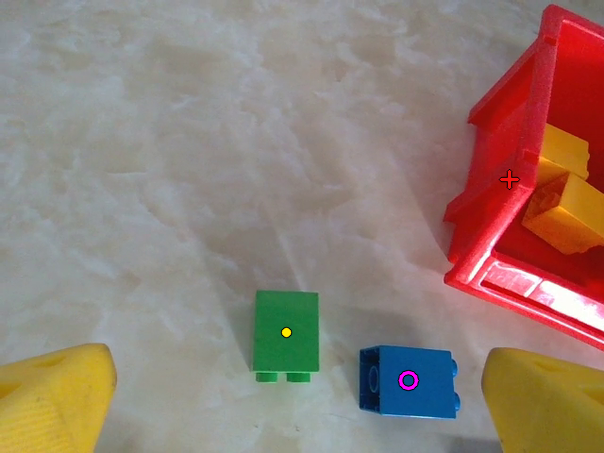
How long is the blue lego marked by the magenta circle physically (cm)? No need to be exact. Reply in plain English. Approximately 5 cm.
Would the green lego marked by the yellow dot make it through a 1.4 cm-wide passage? no
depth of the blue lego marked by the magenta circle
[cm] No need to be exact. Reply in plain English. About 18 cm.
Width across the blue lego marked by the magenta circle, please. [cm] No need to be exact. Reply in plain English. 3 cm wide.
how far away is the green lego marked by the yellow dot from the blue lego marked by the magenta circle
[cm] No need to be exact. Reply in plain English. Close to 6 cm.
